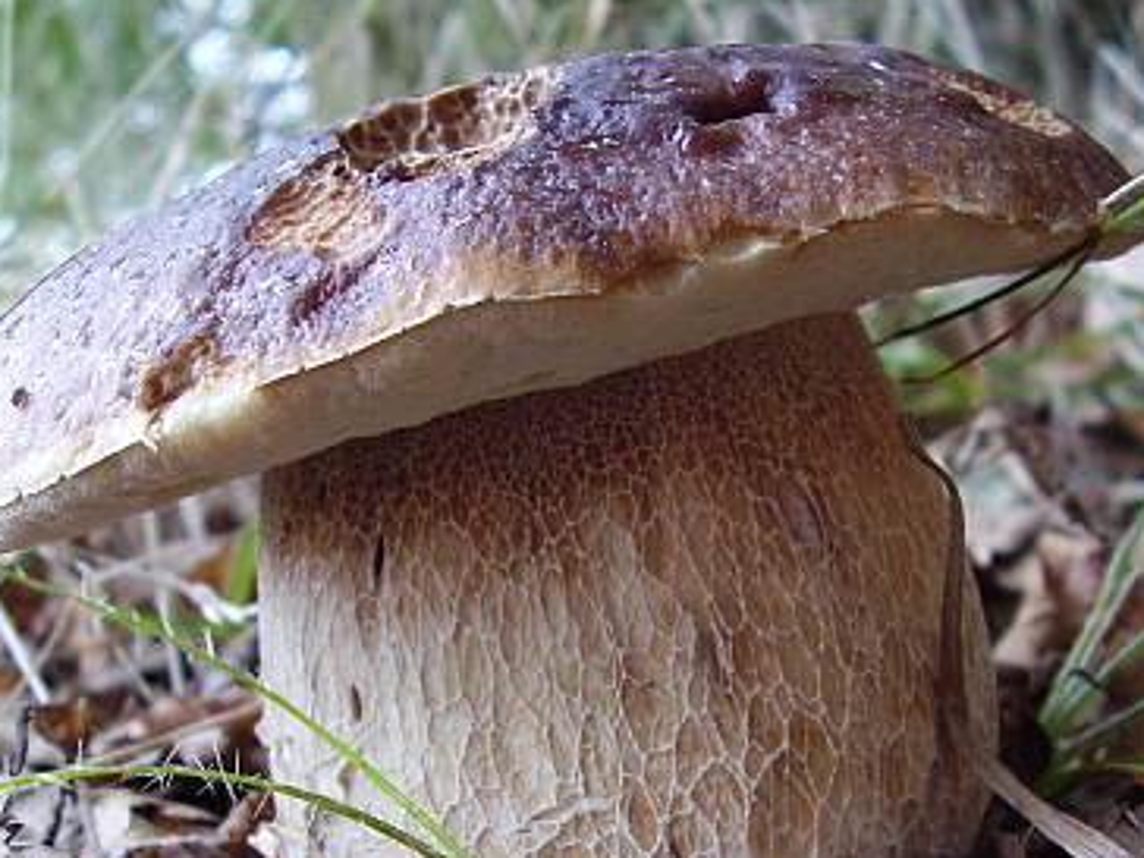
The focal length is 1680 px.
Query: Depth to the mushroom near (573, 479), please.
Result: I'd estimate 19.5 cm.
Query: How far off is the brown mushroom cap near (488, 262) from whoever took this picture?
Result: Around 15.3 cm.
Query: Along the viewing direction, how far away is the surface at (655, 416)?
Result: I'd say 19.6 cm.
Query: Give the depth of the cream underside of cap near (469, 372) relative to the camera.
Result: It's roughly 16.7 cm from the lens.
Query: Which one is closer to the lens, the mushroom stem near (645, 661) or the surface at (391, 249), in this image?
Result: The surface at (391, 249) is closest.
Query: Measure how far the mushroom near (573, 479) and the mushroom stem near (645, 661) are from each other.
Result: Straight line: 2.3 cm.
Query: If I'm looking through this camera, how far away is the surface at (26, 410)?
Result: Somewhere near 17.2 cm.
Query: How much distance separates the camera from the surface at (730, 765)?
Result: 19.0 cm from the camera.
